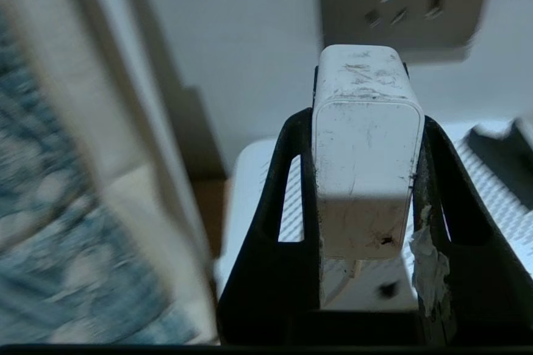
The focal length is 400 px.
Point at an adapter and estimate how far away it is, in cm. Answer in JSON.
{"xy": [368, 141], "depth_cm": 10.8}
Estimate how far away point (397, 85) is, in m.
0.112
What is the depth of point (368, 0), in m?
0.213
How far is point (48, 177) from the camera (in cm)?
13.8
